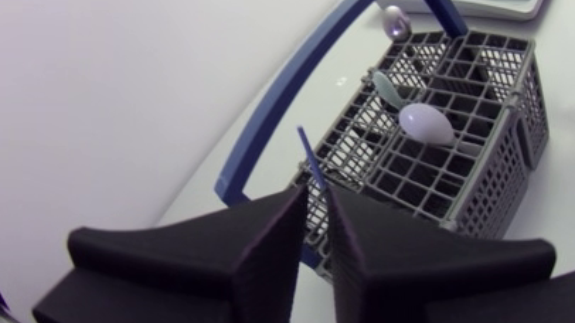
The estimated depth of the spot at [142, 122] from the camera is 677 millimeters.
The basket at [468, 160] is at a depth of 175 millimeters.
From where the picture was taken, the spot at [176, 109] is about 703 millimeters away.
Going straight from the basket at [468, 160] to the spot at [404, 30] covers 158 millimeters.
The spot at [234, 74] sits 733 millimeters from the camera.
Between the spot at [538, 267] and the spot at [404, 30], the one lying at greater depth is the spot at [404, 30].
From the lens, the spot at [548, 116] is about 243 millimeters away.
